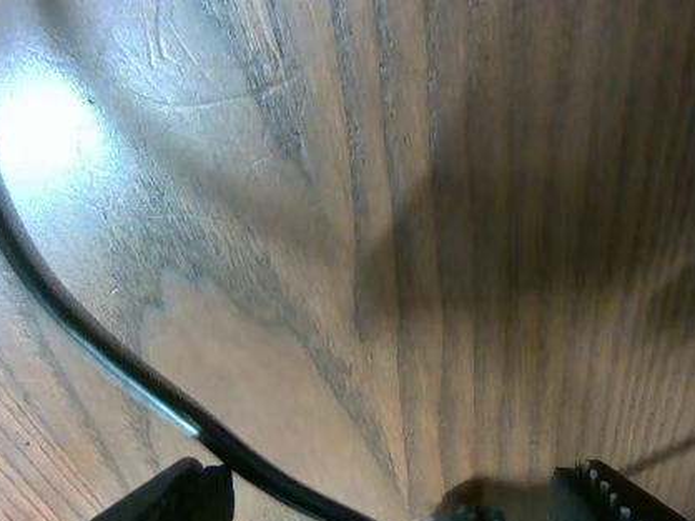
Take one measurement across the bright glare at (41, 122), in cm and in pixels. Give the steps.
Actual size ≈ 1.7 cm
Endpoints: (28, 81), (59, 174)
Size in pixels = √((59 - 28)² + (174 - 81)²) = 98 px
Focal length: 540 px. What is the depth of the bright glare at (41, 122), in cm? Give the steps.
Distance = focal length × actual size / size in pixels = 540 × 1.7 / 98 = 9.4 cm
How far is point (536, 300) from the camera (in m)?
0.120
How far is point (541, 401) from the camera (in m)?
0.140
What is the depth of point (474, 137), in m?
0.098
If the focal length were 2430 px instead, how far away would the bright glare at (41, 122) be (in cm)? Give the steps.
Distance = focal length × actual size / size in pixels = 2430 × 1.7 / 98 = 42.2 cm
